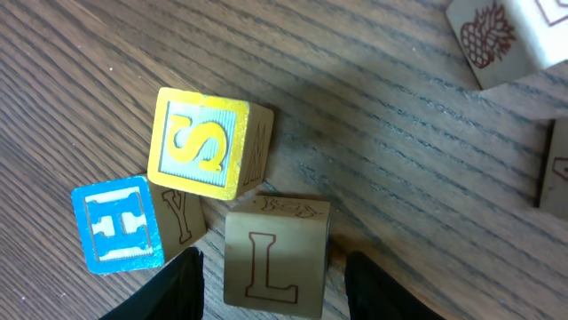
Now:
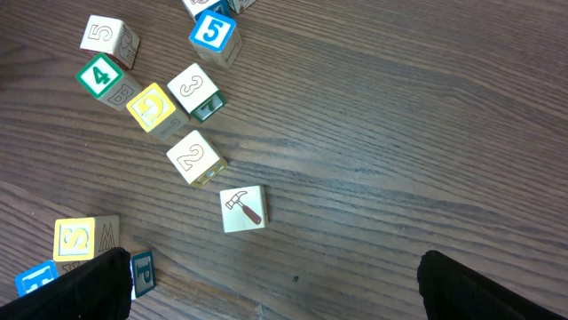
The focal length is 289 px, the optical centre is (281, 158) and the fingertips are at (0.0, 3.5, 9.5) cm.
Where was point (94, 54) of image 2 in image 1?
out of view
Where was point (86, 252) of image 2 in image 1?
[220, 180]
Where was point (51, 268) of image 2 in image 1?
[142, 194]
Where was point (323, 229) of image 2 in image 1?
out of view
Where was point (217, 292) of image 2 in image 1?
out of view
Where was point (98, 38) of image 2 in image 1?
out of view
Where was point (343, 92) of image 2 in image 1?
out of view
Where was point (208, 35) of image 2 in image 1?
out of view
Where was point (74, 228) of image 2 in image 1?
[198, 116]
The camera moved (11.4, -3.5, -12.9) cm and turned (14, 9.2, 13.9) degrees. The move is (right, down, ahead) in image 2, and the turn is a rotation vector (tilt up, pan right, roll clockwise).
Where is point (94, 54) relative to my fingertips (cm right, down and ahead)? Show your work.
In image 1: out of view, so can't triangulate
Estimated depth ≈ 24.2 cm
Right of the camera ≈ -15.9 cm
Down from the camera ≈ -8.8 cm
From the fingertips = (right, down, depth) - fingertips = (-15.9, -8.8, 24.2) - (0.0, 3.5, 9.5) = (-15.9, -12.3, 14.7) cm
Between the fingers? no
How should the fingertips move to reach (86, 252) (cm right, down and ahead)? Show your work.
In image 1: (220, 180)
Lens distortion: small
Corrected for the turn = (220, 180) rotated by (-14, -9.2, -13.9) degrees = (182, 278)
Disparity in x = 182 - 86 = 96 px
Pixels from centre = 182 - 281 = -99 px
Depth = (focal length * move right - pixels from centre * move ahead) / disparity = (289 * 11.4 - (-99) * (-12.9)) / 96 = (3294.6 - 1277.1) / 96 = 2017.5 / 96 = 21.0 cm
Right of the camera ≈ -14.4 cm
Down from the camera ≈ 6.8 cm
From the fingertips = (right, down, depth) - fingertips = (-14.4, 6.8, 21.0) - (0.0, 3.5, 9.5) = (-14.4, 3.3, 11.5) cm
Between the fingers? no
